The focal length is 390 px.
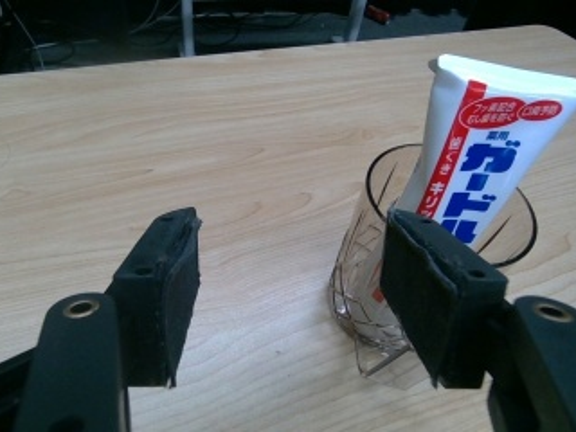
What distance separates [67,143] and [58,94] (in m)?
0.077

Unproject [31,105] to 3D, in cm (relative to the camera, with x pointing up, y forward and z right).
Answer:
(10.4, 34.4, -24.0)

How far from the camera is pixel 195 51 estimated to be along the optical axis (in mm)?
1708

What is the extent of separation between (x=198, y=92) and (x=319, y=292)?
9.68 inches

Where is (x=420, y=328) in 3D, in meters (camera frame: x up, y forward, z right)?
(-0.024, 0.084, 0.027)

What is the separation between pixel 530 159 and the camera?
6.59 inches

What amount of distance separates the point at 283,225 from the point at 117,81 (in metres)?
0.242

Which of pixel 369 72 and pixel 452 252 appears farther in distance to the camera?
pixel 369 72

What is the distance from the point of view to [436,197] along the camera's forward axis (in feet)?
0.566

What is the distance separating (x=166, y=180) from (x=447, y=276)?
0.265m

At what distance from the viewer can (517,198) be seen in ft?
0.634

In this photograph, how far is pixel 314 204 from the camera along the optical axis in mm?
312

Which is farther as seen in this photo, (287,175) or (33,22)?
(33,22)

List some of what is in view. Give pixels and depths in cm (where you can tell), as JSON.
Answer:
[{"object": "cup", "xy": [377, 297]}, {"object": "tube", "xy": [492, 152], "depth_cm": 16.6}]

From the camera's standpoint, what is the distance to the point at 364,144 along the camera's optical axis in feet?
1.216

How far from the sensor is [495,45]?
0.547 m

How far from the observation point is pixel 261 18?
6.547 ft
